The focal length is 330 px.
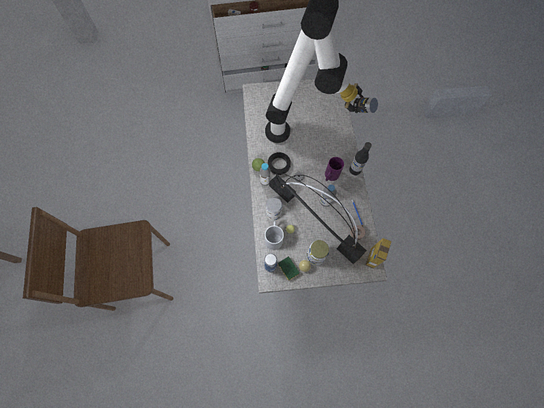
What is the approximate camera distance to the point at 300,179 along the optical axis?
160.3 centimetres

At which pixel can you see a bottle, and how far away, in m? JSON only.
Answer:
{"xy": [327, 198], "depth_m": 1.477}

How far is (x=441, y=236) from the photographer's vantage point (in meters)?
2.41

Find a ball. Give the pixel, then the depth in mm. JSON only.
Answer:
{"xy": [304, 266], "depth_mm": 1409}

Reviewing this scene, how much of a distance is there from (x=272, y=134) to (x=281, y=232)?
536 mm

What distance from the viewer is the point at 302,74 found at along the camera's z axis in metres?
1.27

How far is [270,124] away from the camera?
66.88 inches

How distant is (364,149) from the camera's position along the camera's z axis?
1.45 m

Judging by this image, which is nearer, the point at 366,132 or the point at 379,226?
the point at 379,226

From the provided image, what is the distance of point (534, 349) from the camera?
83.81 inches

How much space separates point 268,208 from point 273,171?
24.6 cm

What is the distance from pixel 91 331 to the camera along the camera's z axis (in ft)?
7.00

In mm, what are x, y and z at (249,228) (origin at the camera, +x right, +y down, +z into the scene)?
(-162, 182, 2408)

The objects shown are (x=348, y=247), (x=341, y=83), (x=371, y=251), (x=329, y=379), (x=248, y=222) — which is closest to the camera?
(x=341, y=83)

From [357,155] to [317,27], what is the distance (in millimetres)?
628

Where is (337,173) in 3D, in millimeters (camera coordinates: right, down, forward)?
(307, -145, 1543)

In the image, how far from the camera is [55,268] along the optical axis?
1.62m

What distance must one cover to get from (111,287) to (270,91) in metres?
1.38

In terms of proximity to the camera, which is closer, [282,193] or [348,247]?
[348,247]

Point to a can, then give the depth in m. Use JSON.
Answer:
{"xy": [273, 209], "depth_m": 1.442}
